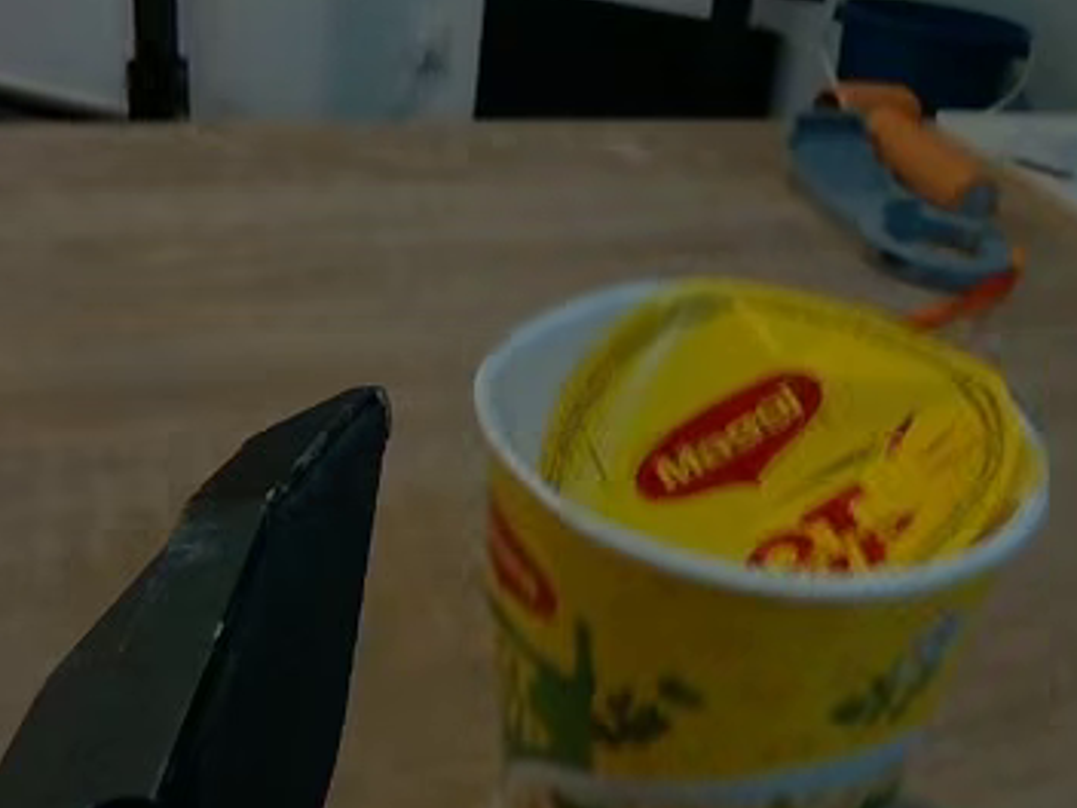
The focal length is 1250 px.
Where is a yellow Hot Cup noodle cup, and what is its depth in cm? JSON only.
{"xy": [714, 696], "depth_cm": 16.8}
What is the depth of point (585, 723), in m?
0.182
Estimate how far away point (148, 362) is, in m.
0.366
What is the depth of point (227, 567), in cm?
7.7
